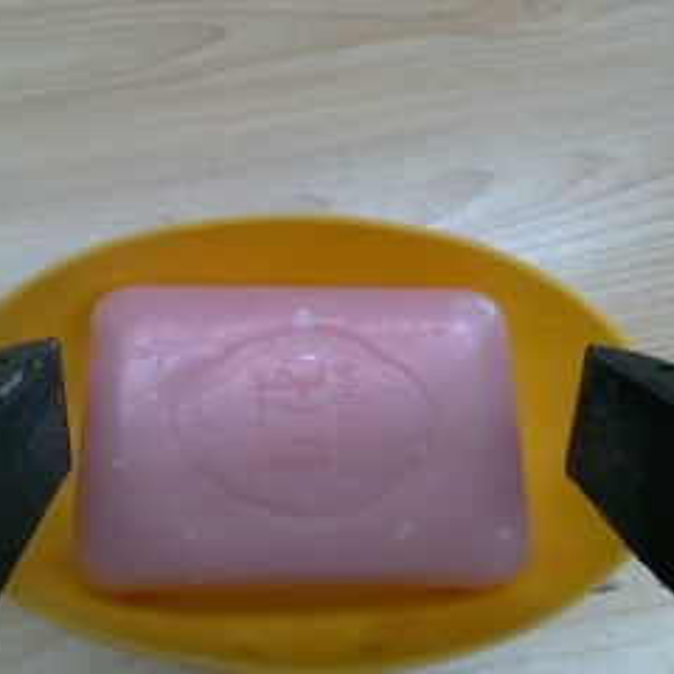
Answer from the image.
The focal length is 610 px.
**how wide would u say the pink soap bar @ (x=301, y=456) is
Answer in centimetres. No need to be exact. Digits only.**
5

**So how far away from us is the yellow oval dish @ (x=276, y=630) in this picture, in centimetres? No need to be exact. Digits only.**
10

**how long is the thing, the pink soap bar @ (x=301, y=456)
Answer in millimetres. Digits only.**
74

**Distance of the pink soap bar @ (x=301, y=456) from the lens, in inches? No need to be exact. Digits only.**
4

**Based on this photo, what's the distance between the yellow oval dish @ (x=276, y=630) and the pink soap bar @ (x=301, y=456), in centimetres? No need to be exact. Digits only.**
3

